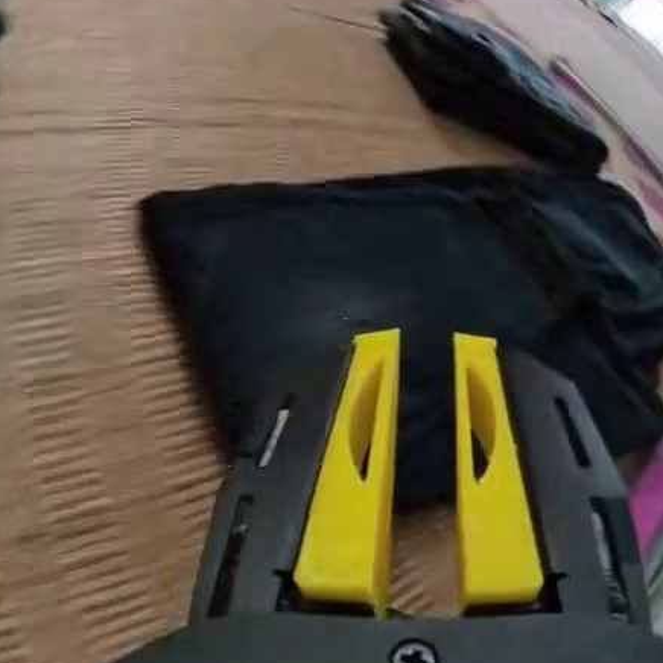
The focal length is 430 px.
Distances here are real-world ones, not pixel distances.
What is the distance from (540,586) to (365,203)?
13.43 inches

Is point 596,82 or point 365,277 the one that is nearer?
point 365,277

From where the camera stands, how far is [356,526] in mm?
71

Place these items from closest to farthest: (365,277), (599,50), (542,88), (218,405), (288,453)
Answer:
(288,453)
(218,405)
(365,277)
(542,88)
(599,50)

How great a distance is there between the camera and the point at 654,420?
320mm

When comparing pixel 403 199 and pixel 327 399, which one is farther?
pixel 403 199

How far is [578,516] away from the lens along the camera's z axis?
63 mm

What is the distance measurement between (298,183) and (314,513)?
31.0cm

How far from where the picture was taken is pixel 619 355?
344 millimetres

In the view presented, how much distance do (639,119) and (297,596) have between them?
65.08 inches

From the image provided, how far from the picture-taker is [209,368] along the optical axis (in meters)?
0.234

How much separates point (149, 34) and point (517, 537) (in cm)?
56.0

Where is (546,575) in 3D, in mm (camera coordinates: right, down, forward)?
(33, 40, 56)

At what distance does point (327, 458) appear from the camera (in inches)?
3.36

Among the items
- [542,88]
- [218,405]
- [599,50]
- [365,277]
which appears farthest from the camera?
[599,50]

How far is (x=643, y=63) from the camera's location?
1.025 metres

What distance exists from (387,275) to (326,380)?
0.227 metres

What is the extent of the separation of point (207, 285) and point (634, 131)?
1537 mm

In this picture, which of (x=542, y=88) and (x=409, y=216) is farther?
(x=542, y=88)

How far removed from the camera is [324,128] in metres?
0.413

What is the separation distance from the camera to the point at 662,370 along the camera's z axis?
42.3 centimetres

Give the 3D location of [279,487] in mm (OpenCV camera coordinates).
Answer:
(-11, 29, 80)

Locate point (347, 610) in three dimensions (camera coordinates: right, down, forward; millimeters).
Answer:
(0, 45, 61)
